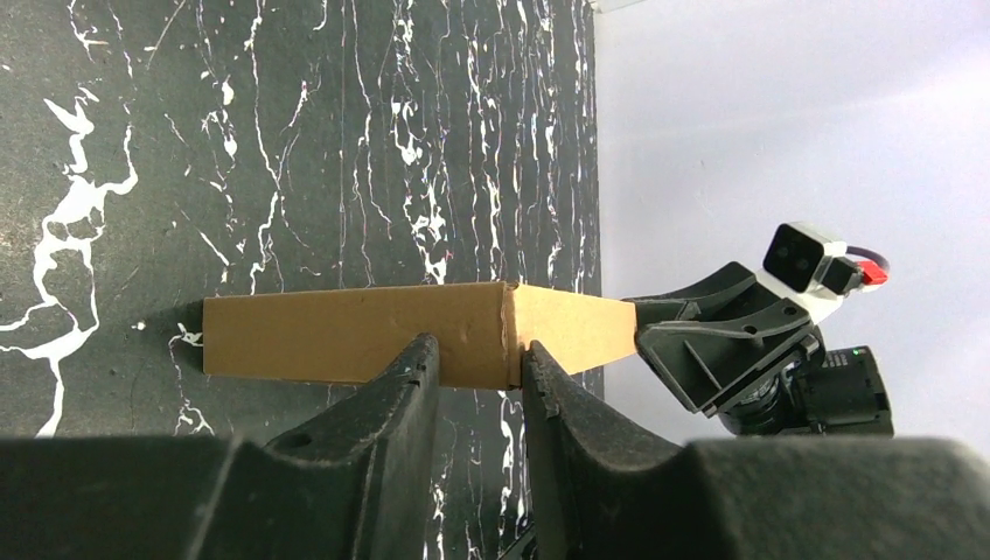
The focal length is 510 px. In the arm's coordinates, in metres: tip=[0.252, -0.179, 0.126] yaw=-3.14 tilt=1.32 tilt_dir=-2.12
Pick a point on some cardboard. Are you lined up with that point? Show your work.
Cardboard: pixel (311, 335)
Going straight down, the gripper lands at: (477, 344)
Gap right in the picture ≈ -0.006 m
Gap up in the picture ≈ 0.002 m
Picture right, in the arm's axes = (cos(yaw), sin(yaw)) = (cos(-3.14), sin(-3.14)) = (-1.000, -0.002)
Picture up, in the arm's axes = (-sin(yaw), cos(yaw)) = (0.002, -1.000)
Move = gap right · picture right + gap up · picture up = -0.006 · (-1.000, -0.002) + 0.002 · (0.002, -1.000) = (0.006, -0.002) m
New position = tip + move = (0.252, -0.179) + (0.006, -0.002) = (0.258, -0.181) m
Distance to move = √(0.006² + (-0.002)²) = 0.006 m
Lined up (within 0.02 m)? 0.006 < 0.02, so yes
